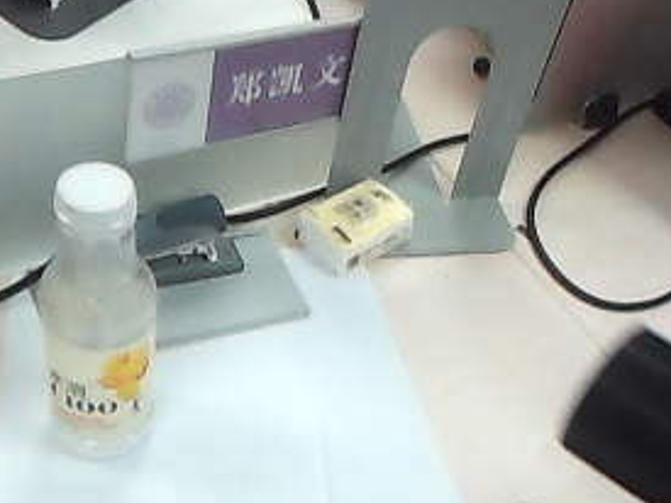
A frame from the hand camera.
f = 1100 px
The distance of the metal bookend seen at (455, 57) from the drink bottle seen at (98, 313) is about 57.9 cm.
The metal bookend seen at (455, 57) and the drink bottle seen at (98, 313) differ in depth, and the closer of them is the drink bottle.
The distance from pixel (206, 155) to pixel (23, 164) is 13.4 cm.
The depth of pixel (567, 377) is 81.0 cm.
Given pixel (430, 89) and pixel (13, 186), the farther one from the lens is pixel (430, 89).
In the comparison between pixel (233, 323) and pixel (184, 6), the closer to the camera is pixel (233, 323).
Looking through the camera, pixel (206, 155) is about 80.7 cm away.
